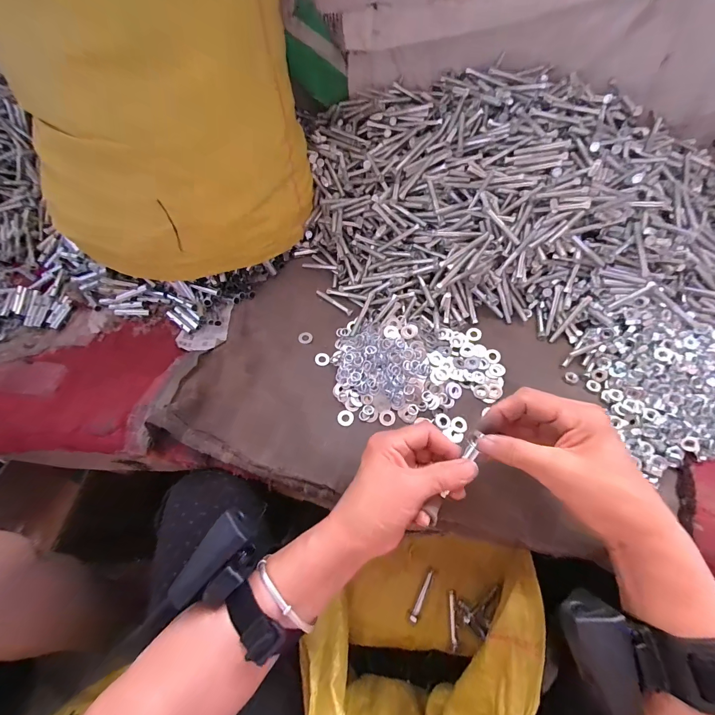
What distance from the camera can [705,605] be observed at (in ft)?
0.657

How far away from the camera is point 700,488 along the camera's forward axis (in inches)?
11.83

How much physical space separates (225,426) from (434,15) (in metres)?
0.534

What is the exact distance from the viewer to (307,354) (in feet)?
1.273

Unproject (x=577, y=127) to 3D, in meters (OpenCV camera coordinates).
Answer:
(0.257, -0.268, 0.386)

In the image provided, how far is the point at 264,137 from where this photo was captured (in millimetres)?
360

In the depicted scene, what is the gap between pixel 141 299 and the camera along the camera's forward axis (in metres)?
0.436

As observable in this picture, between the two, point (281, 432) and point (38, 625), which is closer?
point (281, 432)

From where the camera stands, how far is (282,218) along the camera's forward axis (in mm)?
412

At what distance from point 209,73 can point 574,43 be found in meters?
0.422

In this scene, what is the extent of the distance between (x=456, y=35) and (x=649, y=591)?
0.581 meters

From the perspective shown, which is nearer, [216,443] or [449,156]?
[216,443]

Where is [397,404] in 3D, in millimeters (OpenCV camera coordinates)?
(43, 50, 353)

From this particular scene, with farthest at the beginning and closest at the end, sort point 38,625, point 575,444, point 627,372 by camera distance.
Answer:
point 38,625 → point 627,372 → point 575,444

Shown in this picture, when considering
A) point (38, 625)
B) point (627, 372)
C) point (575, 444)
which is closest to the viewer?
point (575, 444)

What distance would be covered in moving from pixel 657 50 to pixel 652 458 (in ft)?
1.554

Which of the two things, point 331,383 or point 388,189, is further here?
point 388,189

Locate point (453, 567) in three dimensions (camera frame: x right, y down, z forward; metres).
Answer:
(0.120, 0.262, 0.413)

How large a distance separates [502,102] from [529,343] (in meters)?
0.294

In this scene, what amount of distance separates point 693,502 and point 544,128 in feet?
1.352

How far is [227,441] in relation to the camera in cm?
34.2

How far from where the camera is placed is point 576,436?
23.3 centimetres

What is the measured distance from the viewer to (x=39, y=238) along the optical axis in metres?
0.517
